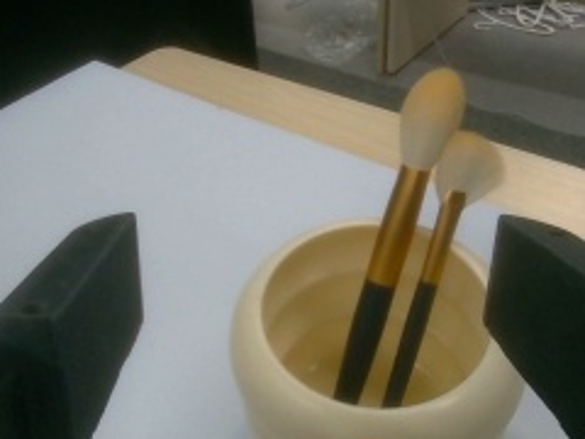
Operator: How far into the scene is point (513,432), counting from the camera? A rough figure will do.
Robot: 10 in.
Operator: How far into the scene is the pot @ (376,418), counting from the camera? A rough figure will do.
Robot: 6 in.
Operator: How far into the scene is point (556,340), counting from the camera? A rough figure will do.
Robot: 3 in.
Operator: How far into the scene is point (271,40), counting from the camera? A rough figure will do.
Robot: 86 in.
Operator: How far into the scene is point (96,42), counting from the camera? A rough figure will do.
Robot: 45 in.
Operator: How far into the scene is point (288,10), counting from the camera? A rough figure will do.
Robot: 93 in.
